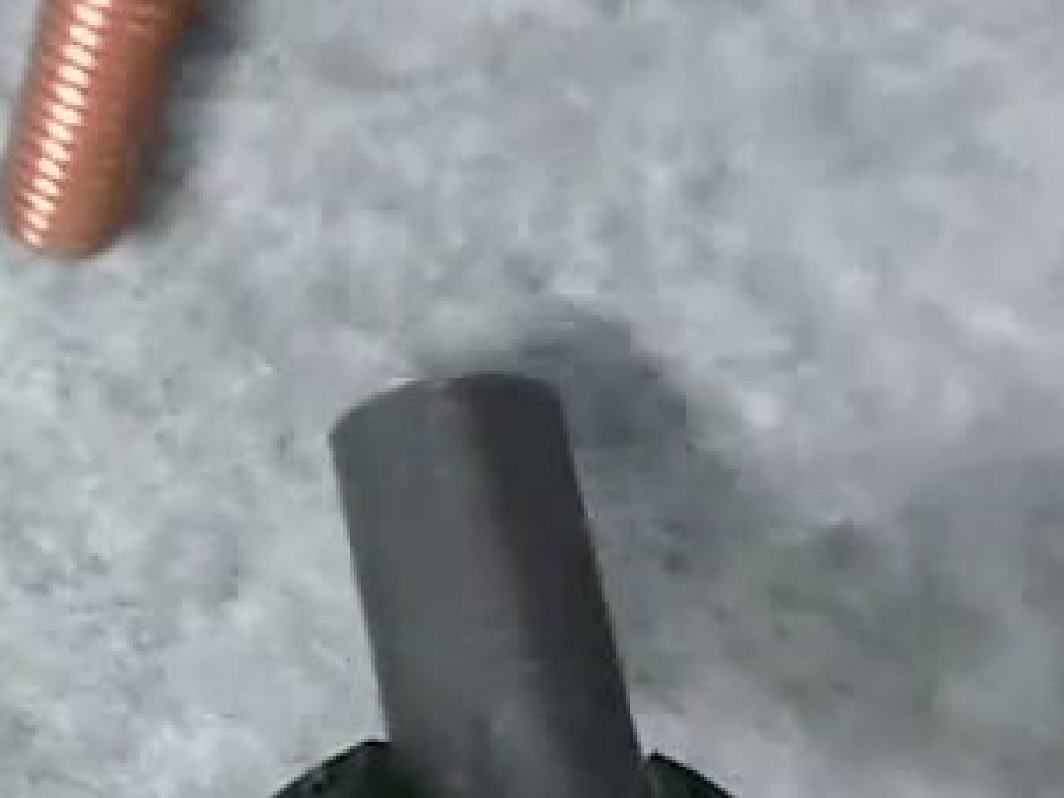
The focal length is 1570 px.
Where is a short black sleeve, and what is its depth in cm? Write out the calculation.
Location: (481, 617)
Endpoints: (369, 642), (601, 591)
Apparent size = sqrt((601 - 369)^2 + (642 - 591)^2) = 238 px
Real size ≈ 1.8 cm
Distance from the camera = focal length * real size / apparent size = 1570 * 1.8 / 238 = 11.9 cm
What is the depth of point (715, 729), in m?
0.14
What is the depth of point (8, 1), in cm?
11.7
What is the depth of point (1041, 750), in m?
0.14
